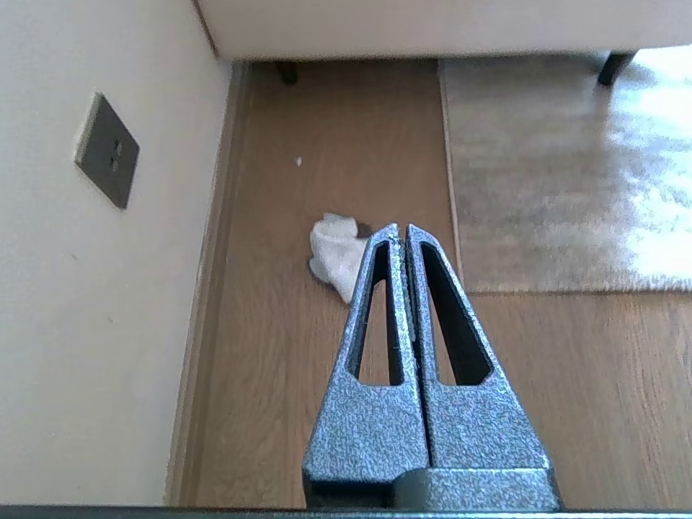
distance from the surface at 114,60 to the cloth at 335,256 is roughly 39.4 centimetres
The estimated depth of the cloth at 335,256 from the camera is 75.1 centimetres.
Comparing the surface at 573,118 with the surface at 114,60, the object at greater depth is the surface at 573,118.
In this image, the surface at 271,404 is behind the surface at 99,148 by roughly 25.6 centimetres.
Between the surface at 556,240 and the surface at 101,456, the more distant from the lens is the surface at 556,240.
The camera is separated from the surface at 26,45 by 37.2 centimetres.
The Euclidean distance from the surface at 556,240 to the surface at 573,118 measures 27.8 centimetres.
